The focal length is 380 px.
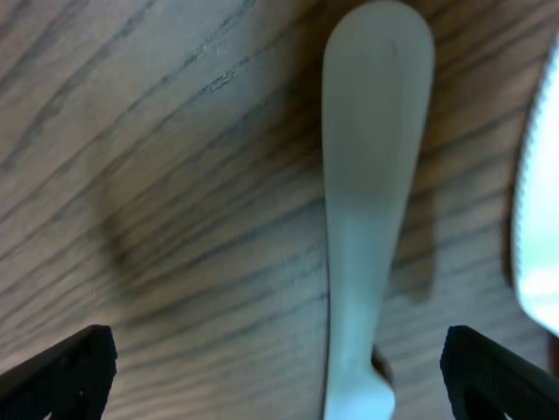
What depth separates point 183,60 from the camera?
8.2cm

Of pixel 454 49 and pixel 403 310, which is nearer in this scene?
pixel 454 49

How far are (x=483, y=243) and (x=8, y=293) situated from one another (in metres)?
0.14

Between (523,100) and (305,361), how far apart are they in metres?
0.09

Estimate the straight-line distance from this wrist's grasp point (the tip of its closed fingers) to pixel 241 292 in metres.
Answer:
0.02

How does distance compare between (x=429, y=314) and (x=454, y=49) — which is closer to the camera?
(x=454, y=49)

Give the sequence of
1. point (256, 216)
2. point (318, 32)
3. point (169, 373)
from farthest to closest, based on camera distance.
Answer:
1. point (169, 373)
2. point (256, 216)
3. point (318, 32)

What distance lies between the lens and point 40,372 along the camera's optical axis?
0.07 meters

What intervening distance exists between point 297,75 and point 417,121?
0.03 meters

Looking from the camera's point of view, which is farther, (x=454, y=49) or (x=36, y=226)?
(x=36, y=226)

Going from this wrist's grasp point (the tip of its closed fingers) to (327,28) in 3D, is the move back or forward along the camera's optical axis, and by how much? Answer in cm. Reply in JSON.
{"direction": "back", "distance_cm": 1.7}

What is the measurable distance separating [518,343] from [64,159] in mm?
137

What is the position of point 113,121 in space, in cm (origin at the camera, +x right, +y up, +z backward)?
(-4.0, 2.1, -8.9)

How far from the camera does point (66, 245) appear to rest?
0.11m

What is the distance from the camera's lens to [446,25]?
0.250 ft

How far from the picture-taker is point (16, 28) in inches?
3.18

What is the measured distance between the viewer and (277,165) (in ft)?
0.30

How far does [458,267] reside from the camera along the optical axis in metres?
0.10

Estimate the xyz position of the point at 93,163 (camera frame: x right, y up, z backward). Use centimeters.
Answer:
(-4.7, 1.2, -9.4)

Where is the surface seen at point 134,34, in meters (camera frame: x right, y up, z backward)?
(-0.031, 0.038, -0.080)

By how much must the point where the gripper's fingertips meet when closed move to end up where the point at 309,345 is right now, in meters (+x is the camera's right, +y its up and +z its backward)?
(0.011, -0.008, -0.023)

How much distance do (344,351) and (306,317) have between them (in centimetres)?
1.7

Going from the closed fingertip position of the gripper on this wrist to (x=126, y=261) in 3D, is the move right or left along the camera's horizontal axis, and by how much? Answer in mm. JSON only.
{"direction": "left", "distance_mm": 42}

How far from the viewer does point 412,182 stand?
0.09 meters

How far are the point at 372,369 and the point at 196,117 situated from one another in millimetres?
92

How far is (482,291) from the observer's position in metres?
0.10

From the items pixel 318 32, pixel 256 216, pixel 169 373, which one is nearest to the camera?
pixel 318 32
